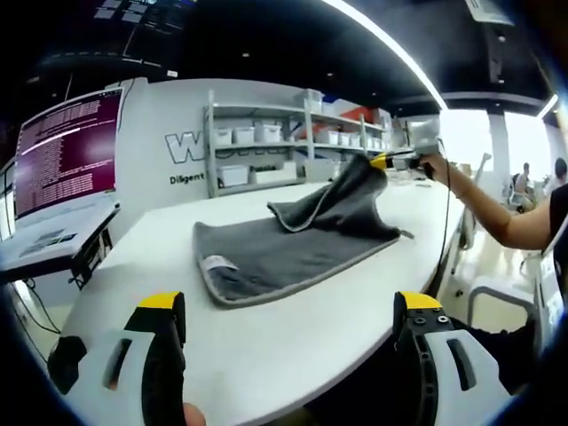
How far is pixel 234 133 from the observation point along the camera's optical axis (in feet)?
7.723

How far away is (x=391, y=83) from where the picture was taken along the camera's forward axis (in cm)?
304.8

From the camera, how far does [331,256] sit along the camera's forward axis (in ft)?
0.943

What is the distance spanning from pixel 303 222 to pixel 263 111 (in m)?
2.659

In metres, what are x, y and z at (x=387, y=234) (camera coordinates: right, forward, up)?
(0.202, 0.344, -0.046)

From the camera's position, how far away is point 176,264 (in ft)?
0.958

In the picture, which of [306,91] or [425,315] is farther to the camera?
[306,91]

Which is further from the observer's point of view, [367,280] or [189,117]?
[189,117]

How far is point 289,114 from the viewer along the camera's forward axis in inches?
110.99

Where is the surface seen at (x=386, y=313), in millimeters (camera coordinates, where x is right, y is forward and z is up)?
(103, 156, -106)

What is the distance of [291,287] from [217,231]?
27.3 centimetres

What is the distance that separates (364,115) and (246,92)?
3.476 m

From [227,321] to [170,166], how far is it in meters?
2.798

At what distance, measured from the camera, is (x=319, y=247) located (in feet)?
1.071

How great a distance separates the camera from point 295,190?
46.91 inches

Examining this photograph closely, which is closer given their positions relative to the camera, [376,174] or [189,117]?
[376,174]

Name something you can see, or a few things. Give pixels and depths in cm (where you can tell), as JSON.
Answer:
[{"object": "monitor", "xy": [67, 151]}, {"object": "white table", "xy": [266, 355], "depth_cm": 12.6}, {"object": "white label", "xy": [216, 263], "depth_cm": 25.0}, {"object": "grey towel", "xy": [276, 253], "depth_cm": 31.3}]

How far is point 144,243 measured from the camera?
0.397m
